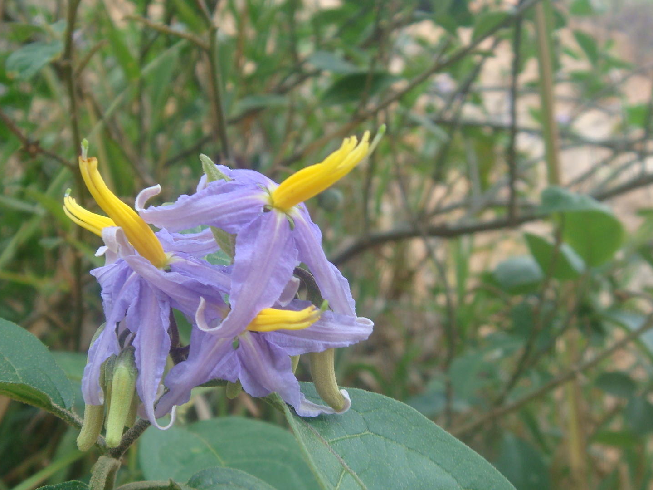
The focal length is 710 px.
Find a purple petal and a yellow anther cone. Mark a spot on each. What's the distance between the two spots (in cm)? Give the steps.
Purple petal: pixel (150, 346), depth: about 6.9 cm
Yellow anther cone: pixel (122, 214), depth: about 6.8 cm
Difference across the image: about 1.3 cm
Depth difference = 6.9 - 6.8 = 0.1 cm
Straight-line distance = sqrt(difference across the image^2 + depth difference^2) = sqrt(1.3^2 + 0.1^2) = 1.3 cm
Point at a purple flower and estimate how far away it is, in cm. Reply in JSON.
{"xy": [140, 293], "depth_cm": 7.1}
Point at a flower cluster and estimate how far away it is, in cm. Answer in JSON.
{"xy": [215, 295], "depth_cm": 7.1}
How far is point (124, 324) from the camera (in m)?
0.075
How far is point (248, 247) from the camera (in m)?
0.068
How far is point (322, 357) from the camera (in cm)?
7.3
